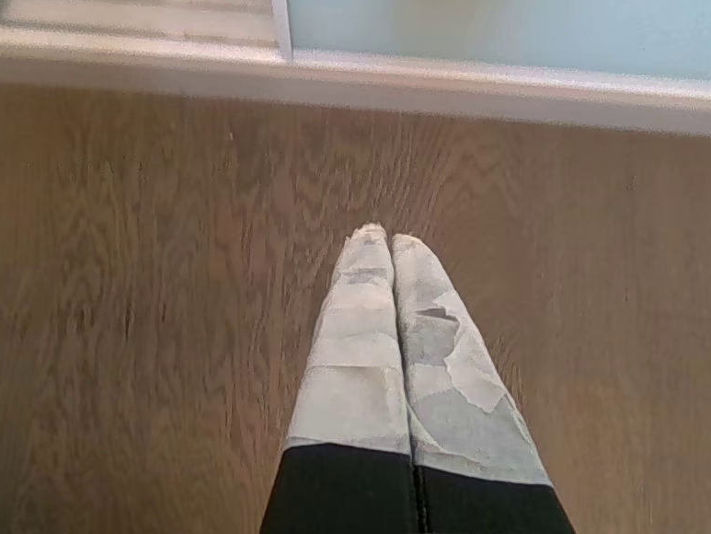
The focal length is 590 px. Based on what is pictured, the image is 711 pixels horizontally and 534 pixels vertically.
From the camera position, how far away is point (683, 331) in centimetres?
67.8

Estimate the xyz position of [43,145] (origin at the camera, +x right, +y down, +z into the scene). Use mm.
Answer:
(-365, -142, 680)

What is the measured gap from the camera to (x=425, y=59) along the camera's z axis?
63.6cm

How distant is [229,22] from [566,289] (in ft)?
1.569

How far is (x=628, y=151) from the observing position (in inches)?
28.25

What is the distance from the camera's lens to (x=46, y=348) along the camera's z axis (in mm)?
631

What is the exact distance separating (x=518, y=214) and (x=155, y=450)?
47.9 cm

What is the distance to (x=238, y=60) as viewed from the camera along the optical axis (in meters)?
0.646

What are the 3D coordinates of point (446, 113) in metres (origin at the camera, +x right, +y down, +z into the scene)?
(0.107, -0.181, 0.711)

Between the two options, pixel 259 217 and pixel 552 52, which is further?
pixel 259 217

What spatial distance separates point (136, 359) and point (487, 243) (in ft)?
1.348

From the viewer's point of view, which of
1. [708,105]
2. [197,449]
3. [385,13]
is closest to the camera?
[385,13]

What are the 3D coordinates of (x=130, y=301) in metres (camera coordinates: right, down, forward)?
(-0.250, 0.038, 0.648)

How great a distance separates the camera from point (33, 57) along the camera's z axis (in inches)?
25.67

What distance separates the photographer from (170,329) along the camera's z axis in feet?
2.112

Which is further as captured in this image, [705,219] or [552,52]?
[705,219]

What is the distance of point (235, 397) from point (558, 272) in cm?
38.7

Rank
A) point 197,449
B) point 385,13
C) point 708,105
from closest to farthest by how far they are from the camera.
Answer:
point 385,13 < point 197,449 < point 708,105

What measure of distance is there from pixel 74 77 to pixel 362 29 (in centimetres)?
34.8

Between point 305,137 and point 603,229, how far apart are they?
361 millimetres

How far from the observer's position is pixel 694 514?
636 millimetres

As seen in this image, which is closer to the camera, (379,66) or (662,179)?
(379,66)

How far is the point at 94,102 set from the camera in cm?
69.5
